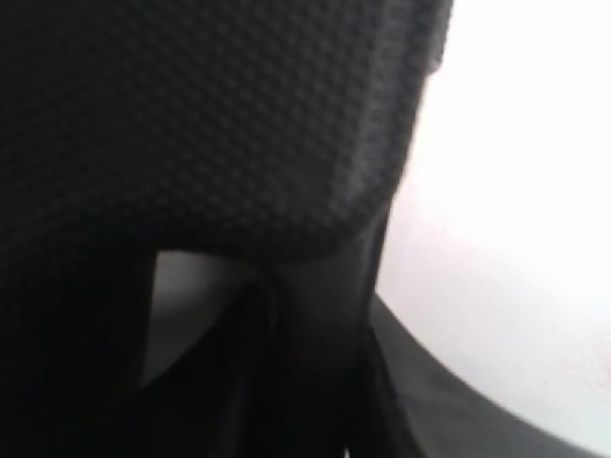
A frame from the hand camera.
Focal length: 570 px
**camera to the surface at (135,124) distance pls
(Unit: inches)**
I'd estimate 2.7 in.

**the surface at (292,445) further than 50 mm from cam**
Yes.

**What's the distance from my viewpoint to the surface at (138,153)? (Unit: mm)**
Depth: 69 mm.

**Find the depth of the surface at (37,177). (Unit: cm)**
I'd estimate 7.0 cm.

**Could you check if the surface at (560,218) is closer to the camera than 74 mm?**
No.

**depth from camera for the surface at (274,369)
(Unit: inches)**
3.8 in, roughly.

